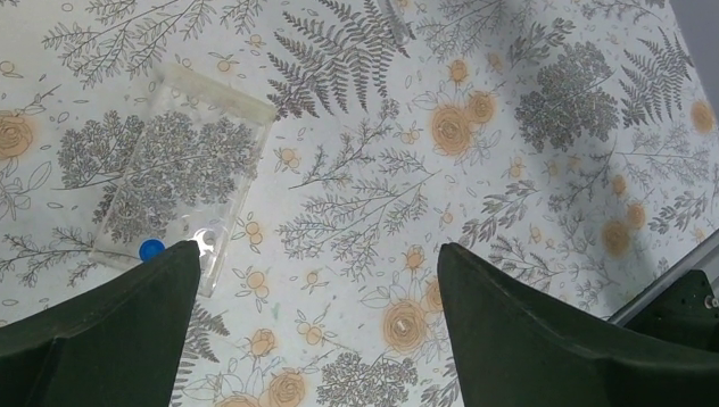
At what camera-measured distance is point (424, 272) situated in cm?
41.1

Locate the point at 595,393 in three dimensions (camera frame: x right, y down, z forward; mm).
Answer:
(31, 25, 67)

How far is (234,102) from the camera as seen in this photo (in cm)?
35.0

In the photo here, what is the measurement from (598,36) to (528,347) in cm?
54.0

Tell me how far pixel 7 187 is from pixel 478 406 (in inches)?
11.80

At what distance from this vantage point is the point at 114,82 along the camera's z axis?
31.4 cm

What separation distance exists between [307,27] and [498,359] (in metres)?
0.335

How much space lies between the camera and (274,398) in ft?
1.135

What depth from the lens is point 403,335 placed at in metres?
0.396

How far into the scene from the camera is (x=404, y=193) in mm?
408

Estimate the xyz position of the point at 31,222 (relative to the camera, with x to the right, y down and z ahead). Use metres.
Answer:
(-0.203, 0.012, 0.287)

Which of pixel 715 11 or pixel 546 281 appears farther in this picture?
pixel 715 11

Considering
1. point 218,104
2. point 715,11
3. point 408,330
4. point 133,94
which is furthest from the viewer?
point 715,11

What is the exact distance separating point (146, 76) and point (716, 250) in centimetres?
62.9

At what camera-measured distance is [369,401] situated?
378 mm

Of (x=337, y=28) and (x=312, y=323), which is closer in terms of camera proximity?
(x=312, y=323)

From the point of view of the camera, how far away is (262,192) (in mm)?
354

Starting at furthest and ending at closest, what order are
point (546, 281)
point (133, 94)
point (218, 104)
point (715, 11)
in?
point (715, 11)
point (546, 281)
point (218, 104)
point (133, 94)

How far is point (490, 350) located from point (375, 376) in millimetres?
295

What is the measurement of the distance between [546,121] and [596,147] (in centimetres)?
7.1

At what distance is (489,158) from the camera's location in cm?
45.2

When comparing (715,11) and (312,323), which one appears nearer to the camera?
(312,323)

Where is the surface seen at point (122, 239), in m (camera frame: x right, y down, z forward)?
(-0.155, 0.023, 0.309)
